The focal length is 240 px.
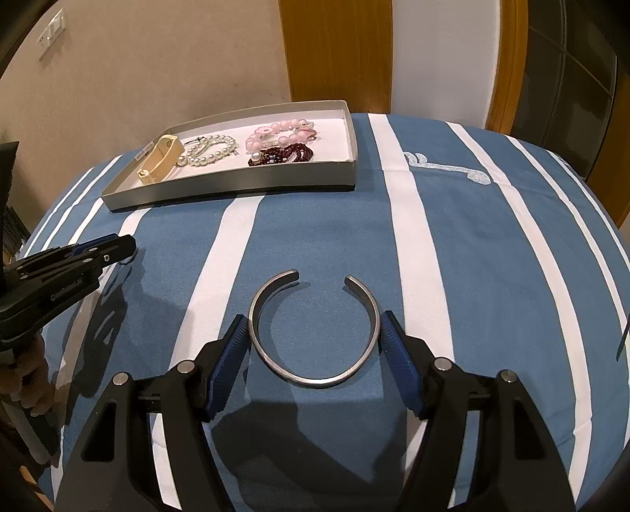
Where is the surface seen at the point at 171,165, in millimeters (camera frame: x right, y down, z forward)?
(-173, -111, 245)

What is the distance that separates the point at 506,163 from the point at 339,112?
0.245m

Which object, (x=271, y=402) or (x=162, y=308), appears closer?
(x=271, y=402)

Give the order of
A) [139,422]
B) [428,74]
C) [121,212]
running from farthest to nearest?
1. [428,74]
2. [121,212]
3. [139,422]

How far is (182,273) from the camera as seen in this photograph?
6.19 inches

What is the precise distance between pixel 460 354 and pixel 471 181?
0.180 m

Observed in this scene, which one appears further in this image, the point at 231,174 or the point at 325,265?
the point at 231,174

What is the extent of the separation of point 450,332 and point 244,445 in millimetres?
124

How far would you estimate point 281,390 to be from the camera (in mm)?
107

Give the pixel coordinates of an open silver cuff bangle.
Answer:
[315,339]

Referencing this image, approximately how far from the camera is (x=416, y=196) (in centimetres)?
18.9

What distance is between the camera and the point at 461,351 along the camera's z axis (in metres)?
0.108

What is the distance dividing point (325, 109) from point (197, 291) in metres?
0.295

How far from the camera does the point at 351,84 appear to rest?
310 mm

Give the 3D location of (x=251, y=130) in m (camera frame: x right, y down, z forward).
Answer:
(-0.088, -0.178, 0.305)

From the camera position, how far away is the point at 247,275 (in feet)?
0.498

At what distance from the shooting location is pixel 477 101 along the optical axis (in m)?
0.293

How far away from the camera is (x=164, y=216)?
0.202m
